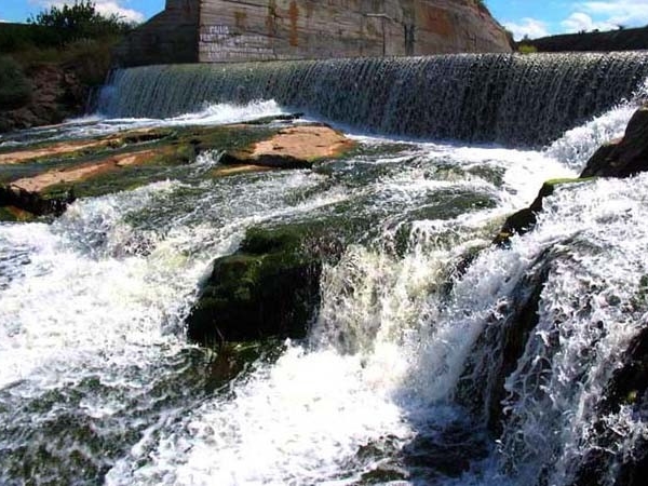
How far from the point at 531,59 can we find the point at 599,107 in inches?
60.0

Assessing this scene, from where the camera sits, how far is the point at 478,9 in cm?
2433

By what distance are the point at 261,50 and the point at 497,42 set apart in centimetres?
1015

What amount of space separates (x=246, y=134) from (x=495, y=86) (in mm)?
3584

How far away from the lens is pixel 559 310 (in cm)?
374

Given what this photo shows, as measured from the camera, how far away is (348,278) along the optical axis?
5.44 meters

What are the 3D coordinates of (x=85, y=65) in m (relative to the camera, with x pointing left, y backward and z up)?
(5.43, -18.12, 4.06)

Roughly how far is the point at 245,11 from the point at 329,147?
899 centimetres

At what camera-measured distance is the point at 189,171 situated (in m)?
8.93

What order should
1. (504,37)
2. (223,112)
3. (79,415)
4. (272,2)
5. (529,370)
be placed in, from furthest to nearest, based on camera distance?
(504,37) > (272,2) > (223,112) > (79,415) > (529,370)

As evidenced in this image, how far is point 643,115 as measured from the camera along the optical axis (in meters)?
6.60

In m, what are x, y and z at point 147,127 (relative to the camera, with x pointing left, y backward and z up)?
(2.74, -12.33, 1.79)

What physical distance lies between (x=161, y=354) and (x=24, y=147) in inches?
276

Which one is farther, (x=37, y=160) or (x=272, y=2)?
(x=272, y=2)

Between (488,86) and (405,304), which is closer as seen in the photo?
(405,304)

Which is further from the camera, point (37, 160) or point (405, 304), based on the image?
point (37, 160)

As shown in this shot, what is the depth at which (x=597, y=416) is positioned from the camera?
10.5 feet

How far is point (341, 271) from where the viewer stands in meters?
5.46

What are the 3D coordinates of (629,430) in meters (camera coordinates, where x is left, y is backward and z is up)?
(-1.18, -3.04, -0.72)

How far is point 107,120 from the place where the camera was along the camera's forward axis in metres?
15.7

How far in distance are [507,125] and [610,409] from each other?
26.3 feet

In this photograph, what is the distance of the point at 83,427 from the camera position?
172 inches

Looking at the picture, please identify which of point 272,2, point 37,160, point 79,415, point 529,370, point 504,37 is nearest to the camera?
point 529,370
